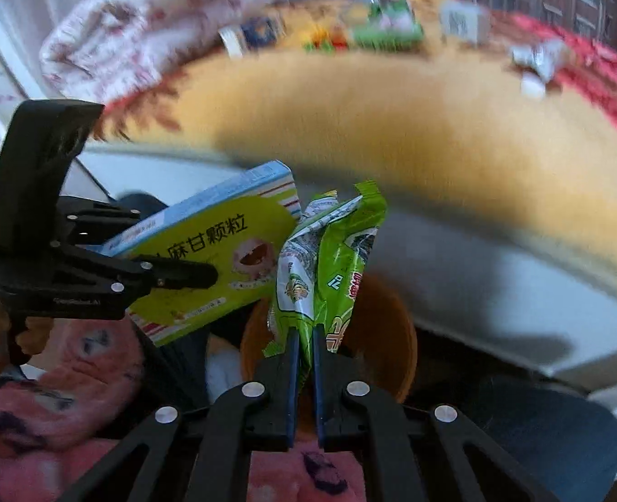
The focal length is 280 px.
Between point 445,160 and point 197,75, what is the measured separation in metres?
0.363

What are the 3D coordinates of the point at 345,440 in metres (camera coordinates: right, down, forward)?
(0.010, 0.051, 0.063)

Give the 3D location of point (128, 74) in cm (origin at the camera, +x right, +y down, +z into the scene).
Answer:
(-35.0, -35.4, 38.3)

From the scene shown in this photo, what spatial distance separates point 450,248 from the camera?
274 mm

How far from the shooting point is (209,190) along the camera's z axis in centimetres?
16.6

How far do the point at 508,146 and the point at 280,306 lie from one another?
182mm

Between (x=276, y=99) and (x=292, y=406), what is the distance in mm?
246

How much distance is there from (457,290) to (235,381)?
0.343 meters

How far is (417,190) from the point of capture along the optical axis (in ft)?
0.627

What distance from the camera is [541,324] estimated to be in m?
0.284

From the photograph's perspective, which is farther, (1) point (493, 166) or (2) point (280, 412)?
(1) point (493, 166)

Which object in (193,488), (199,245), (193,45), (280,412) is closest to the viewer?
(193,488)

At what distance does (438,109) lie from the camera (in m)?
0.174

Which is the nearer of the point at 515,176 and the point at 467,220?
the point at 515,176

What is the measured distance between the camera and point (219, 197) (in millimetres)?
159

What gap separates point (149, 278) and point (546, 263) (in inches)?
11.73

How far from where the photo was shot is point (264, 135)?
23.5 cm

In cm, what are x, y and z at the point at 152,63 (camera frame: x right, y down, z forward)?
(-27.4, -33.9, 35.5)

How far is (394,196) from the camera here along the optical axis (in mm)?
221

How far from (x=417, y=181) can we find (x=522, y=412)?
0.877ft

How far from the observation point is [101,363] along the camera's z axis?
175 millimetres

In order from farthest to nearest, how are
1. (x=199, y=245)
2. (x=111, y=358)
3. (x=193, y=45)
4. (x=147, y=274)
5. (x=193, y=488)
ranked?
1. (x=193, y=45)
2. (x=111, y=358)
3. (x=199, y=245)
4. (x=147, y=274)
5. (x=193, y=488)

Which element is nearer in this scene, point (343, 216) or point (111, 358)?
point (343, 216)
